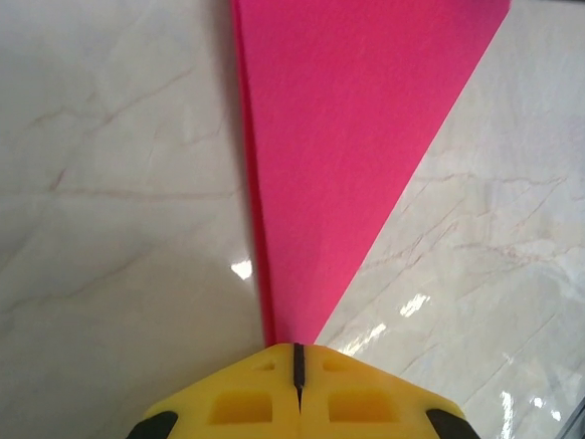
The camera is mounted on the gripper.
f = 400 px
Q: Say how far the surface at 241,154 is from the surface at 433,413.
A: Around 57mm.
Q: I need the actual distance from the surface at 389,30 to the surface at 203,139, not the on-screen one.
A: They're about 55mm apart.
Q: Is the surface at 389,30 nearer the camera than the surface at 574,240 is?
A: yes
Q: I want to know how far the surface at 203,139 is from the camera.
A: The camera is 73mm from the surface at 203,139.
